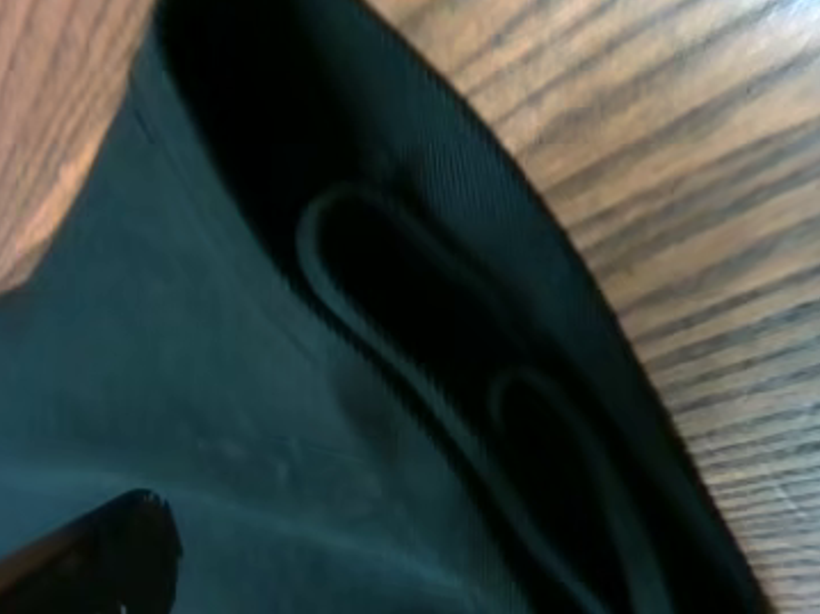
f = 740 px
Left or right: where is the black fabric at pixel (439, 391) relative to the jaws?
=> Looks like left.
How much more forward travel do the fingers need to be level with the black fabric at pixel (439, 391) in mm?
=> 30 millimeters forward.
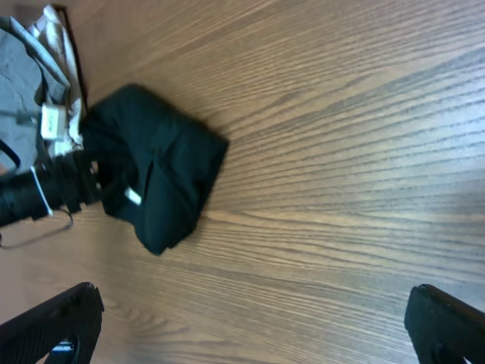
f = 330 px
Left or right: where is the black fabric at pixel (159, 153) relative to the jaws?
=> Looks like left.
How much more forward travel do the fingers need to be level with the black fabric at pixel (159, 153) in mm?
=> 296 millimeters forward.
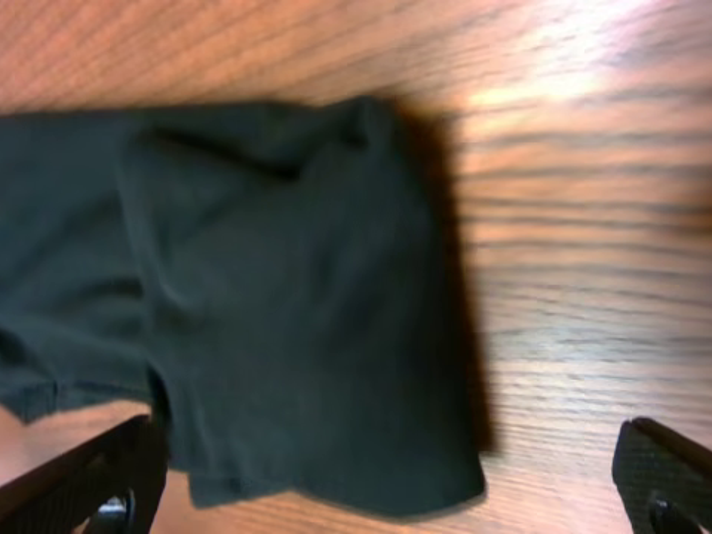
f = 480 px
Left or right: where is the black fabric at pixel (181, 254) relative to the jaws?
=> Looks like left.
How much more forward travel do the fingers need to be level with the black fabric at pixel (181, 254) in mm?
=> 88 millimeters forward.
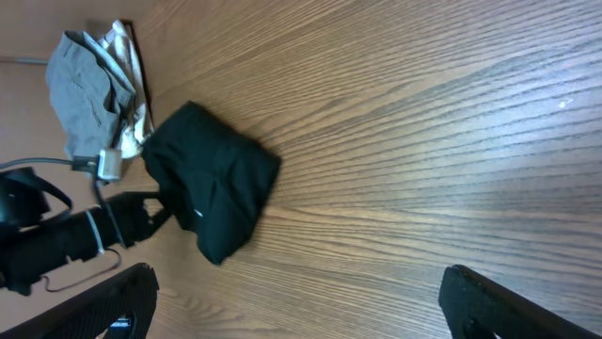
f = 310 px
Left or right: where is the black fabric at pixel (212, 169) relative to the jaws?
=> Looks like left.
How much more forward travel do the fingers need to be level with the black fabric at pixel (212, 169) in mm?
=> 298 millimeters forward.
